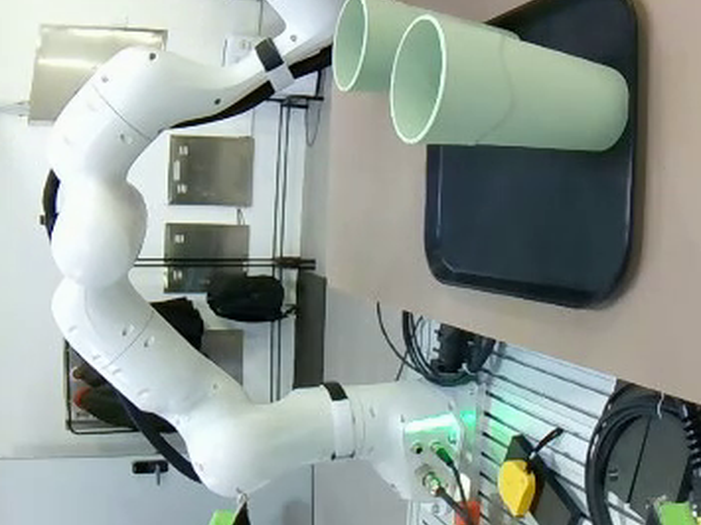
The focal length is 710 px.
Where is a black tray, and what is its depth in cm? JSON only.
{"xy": [522, 224], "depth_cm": 63.2}
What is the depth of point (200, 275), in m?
4.11
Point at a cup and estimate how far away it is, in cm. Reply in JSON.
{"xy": [470, 85], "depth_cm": 42.6}
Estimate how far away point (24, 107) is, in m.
3.49
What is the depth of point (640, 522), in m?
0.69
